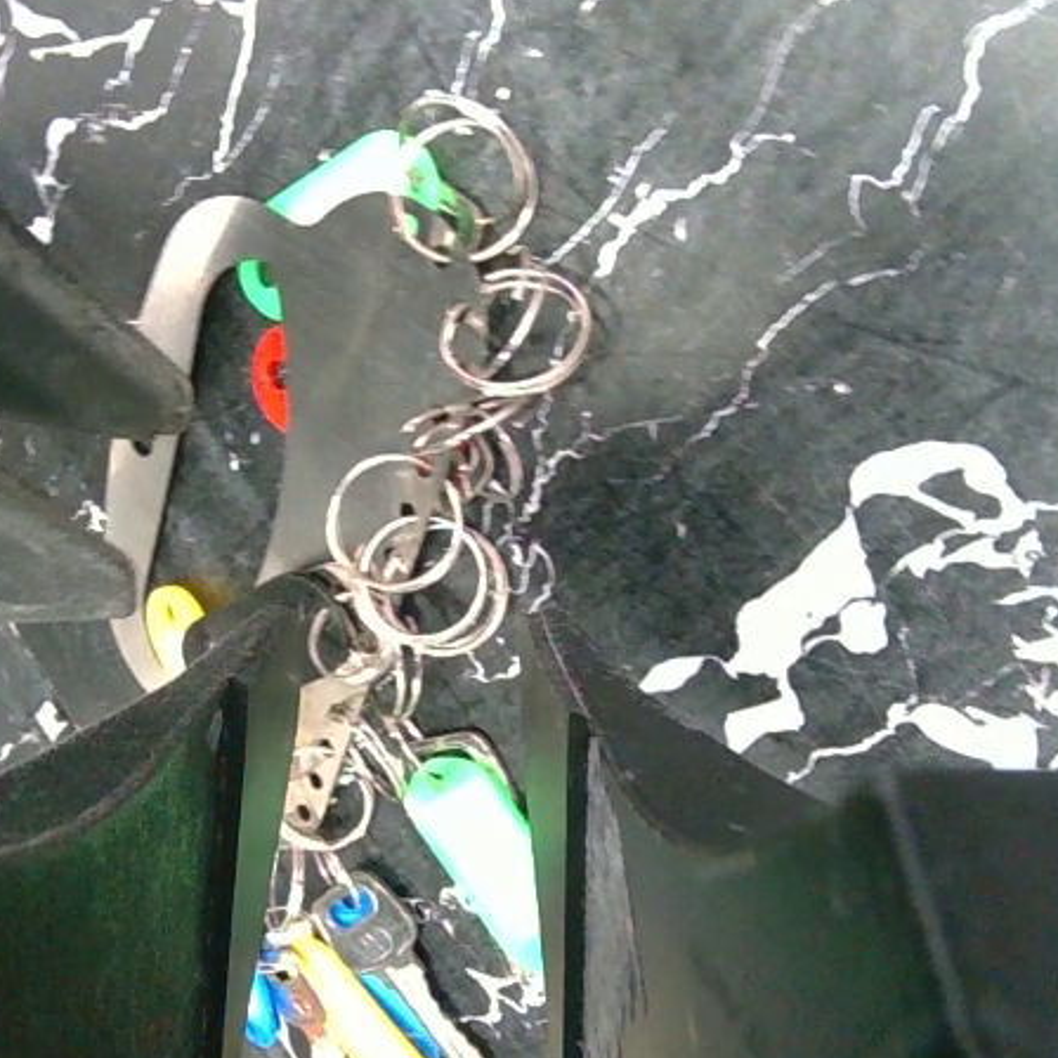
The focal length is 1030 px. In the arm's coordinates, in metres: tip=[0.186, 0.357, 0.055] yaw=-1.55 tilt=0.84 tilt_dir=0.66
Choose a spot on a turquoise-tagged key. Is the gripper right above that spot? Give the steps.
Turquoise-tagged key: at (383, 166)
Spot straight below the gripper: (532, 565)
Gap right in the image ≈ -0.028 m
Gap up in the image ≈ 0.068 m
Image right, in the arm's axes = (cos(yaw), sin(yaw)) = (cos(-1.55), sin(-1.55)) = (0.021, -1.000)
Image up, in the arm's axes = (-sin(yaw), cos(yaw)) = (1.000, 0.021)
Move = gap right × image right + gap up × image up = -0.028 × (0.021, -1.000) + 0.068 × (1.000, 0.021) = (0.067, 0.029) m
New position = tip + move = (0.186, 0.357) + (0.067, 0.029) = (0.253, 0.386) m
Length of the move = √(0.067² + 0.029²) = 0.073 m
Lined up (within 0.02 m)? 0.073 ≥ 0.02, so no
